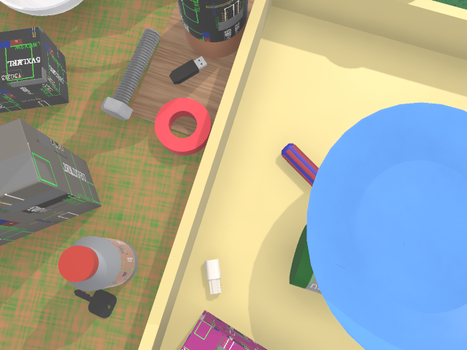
the key located at <98, 302> observed depth	48.4 cm
depth of the plug located at <187, 70>	52.4 cm
Euclidean the plug located at <187, 70>–the key located at <98, 302>	28.0 cm
the spot at pixel <326, 146> depth beyond the spot at pixel <450, 324>	9.8 cm
nearer to lens (the spot at pixel <421, 168> / the spot at pixel <11, 27>)	the spot at pixel <421, 168>
direct distance the spot at pixel <326, 146>–the spot at pixel <421, 168>	10.8 cm
